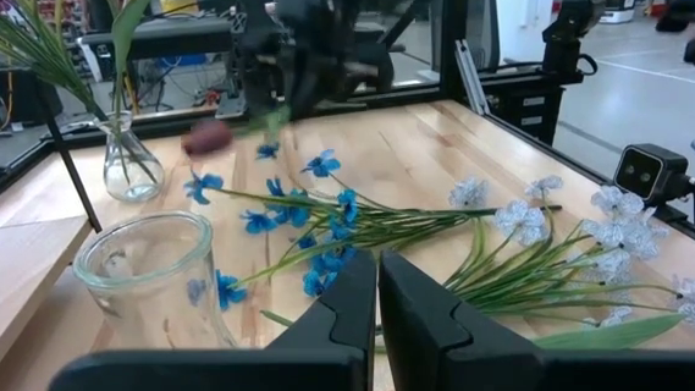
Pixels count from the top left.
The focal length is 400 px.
Compared with the spot at (247, 231), is the spot at (481, 340) farther from the camera? (Y/N)
N
Camera-to-spot at (240, 242) range? No need to be exact.
412 millimetres
How far does the spot at (26, 204) lie from the point of view of this shot? No need to be exact.
537 millimetres
Would you say the spot at (541, 297) sits under 200 millimetres away from the camera? (Y/N)
N
How much distance lies between the spot at (652, 288) and the spot at (541, 297), point to point? No need to be exact.
100 millimetres
Quick check: how far is the spot at (26, 204) from the spot at (481, 340)? No need to be exact.
668 millimetres
